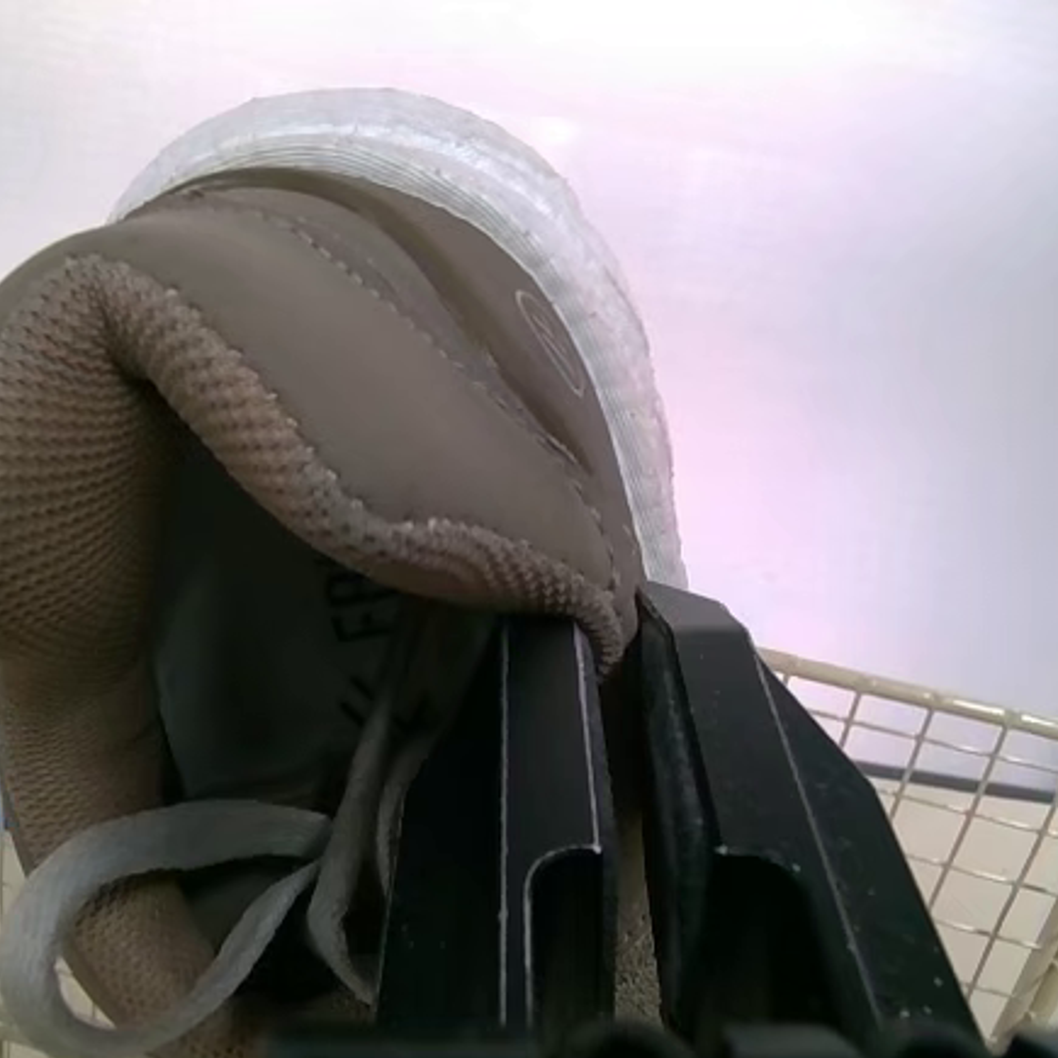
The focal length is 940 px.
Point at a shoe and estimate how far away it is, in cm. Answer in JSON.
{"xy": [310, 414], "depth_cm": 6.6}
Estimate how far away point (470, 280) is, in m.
0.100
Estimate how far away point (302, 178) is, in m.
0.106
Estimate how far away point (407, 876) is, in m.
0.062
